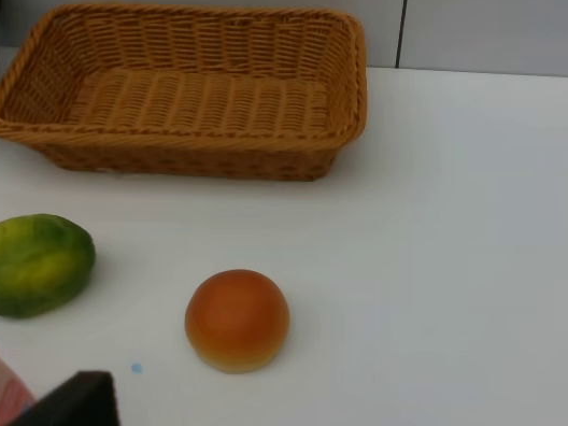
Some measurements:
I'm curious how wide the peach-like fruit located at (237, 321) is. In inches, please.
2.5 in.
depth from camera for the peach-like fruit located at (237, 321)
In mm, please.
389 mm.
